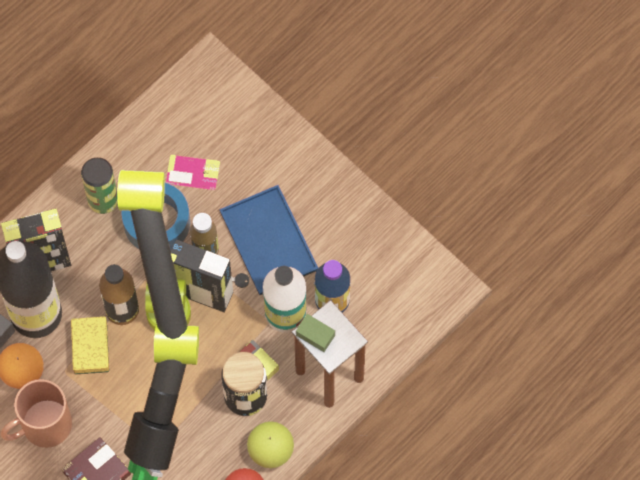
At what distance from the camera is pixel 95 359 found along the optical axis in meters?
4.299

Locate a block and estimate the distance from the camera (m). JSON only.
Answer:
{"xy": [315, 333], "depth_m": 4.103}

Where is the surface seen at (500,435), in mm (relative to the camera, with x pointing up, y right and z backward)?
(-391, 361, -5189)

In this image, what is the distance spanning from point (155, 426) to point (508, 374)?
155.9 cm

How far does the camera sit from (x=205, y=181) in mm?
4438

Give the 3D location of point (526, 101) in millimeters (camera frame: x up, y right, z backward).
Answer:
(290, 433, -5440)

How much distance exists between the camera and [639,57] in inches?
215.54

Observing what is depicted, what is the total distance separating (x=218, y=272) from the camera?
4.204m

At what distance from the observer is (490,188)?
537.3 cm

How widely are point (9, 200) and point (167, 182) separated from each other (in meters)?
1.003

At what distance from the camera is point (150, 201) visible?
3701 mm

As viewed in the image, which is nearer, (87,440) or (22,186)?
(87,440)

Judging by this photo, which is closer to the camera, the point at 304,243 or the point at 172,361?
the point at 172,361

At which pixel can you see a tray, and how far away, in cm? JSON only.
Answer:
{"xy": [267, 235], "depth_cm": 440.2}

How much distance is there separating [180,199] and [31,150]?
109.7 cm

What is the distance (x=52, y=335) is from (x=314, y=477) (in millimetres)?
977

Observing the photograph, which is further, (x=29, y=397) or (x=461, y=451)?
(x=461, y=451)

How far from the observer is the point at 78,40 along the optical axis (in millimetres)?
5490

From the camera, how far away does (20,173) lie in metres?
5.386
